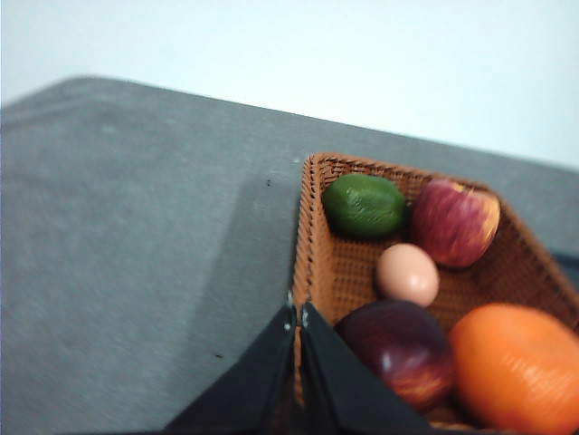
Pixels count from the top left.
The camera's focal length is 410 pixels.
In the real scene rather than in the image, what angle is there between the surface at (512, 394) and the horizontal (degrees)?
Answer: Around 57 deg
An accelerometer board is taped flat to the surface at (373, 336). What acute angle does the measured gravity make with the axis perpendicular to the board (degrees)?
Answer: Around 30 deg
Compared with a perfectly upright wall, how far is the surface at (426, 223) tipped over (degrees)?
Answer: Around 6 deg
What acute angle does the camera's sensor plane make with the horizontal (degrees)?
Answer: Around 59 deg
